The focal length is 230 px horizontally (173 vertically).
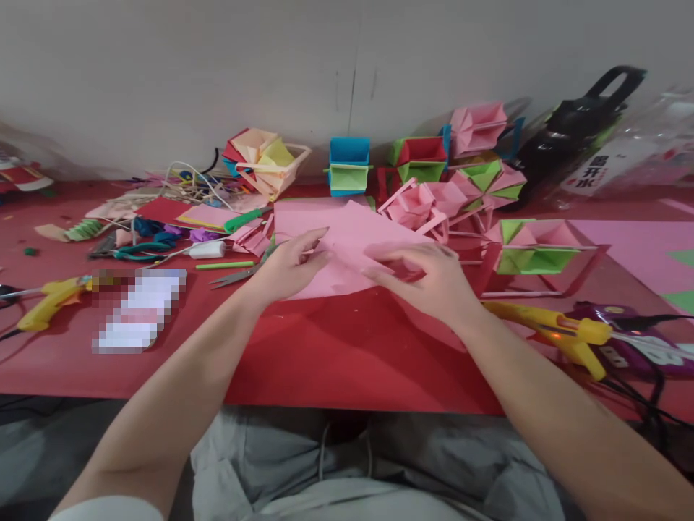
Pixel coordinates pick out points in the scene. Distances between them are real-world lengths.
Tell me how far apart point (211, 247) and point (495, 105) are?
576mm

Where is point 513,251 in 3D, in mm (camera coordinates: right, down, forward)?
(231, -18, 354)

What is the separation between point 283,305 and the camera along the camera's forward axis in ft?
1.117

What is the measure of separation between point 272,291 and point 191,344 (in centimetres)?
10.5

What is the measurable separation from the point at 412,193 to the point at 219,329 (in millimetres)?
402

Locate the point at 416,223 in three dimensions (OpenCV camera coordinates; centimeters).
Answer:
(12.4, -9.0, 43.6)

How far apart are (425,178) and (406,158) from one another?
0.086 m

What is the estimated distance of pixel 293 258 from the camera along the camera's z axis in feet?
0.842

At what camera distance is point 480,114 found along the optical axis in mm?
410

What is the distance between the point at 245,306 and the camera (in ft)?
0.760

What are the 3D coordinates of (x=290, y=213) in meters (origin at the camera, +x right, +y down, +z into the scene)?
(-0.128, -0.138, 0.492)

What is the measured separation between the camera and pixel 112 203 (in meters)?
0.481

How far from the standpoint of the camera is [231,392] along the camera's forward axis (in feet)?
0.799

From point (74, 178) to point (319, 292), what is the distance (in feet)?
2.553

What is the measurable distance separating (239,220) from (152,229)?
0.190 metres

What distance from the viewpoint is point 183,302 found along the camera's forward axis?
1.075 feet

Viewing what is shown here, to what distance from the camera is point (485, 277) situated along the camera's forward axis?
0.343m

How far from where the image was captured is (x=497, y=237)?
38.5 centimetres
